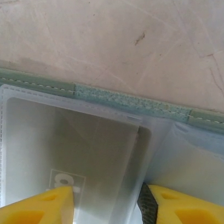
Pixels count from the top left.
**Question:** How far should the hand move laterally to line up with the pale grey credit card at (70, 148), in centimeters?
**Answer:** left 1.6 centimeters

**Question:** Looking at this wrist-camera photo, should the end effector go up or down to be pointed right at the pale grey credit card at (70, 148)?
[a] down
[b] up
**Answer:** b

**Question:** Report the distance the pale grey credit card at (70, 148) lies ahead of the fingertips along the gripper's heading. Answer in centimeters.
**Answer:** 0.7 centimeters

